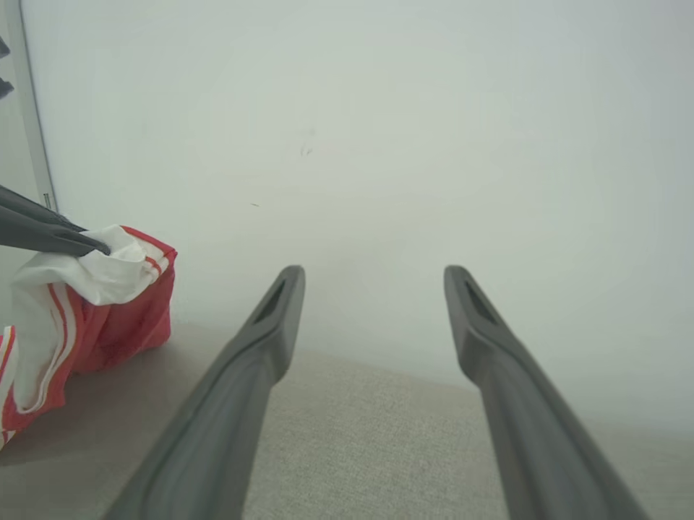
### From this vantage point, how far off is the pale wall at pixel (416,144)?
Looks like 19.0 inches.

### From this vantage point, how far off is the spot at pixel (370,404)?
Looks like 13.9 inches.

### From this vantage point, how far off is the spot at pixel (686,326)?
Looks like 15.4 inches.

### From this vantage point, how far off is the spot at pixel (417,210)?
Looks like 19.9 inches.

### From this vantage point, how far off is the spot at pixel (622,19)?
Looks like 13.9 inches.

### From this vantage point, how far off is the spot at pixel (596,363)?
Looks like 17.6 inches.

